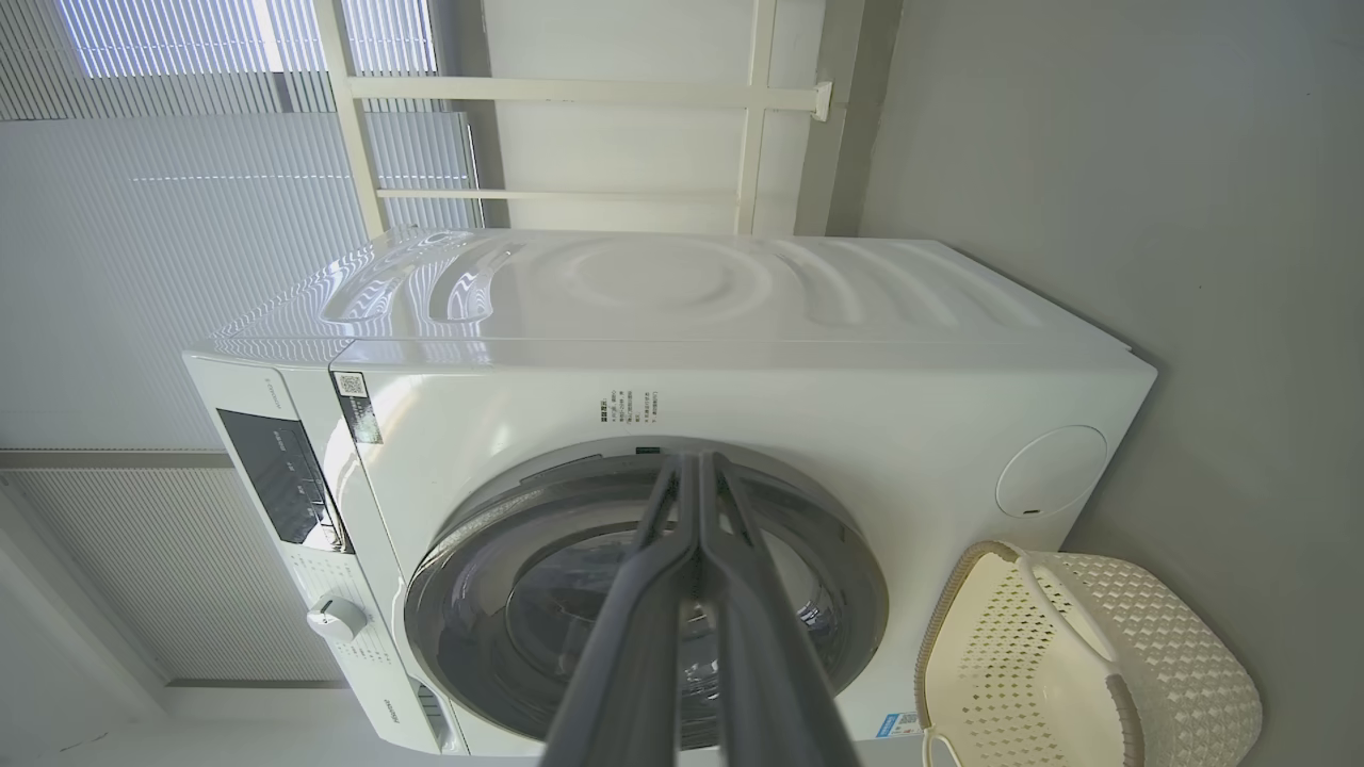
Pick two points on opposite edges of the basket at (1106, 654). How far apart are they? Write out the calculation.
True size ~ 25.9 cm
Edges: (920, 654), (1231, 654)
Size in pixels = 1231 - 920 = 311 px
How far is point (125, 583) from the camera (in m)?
1.54
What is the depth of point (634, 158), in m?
1.05
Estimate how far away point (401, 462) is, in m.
0.41
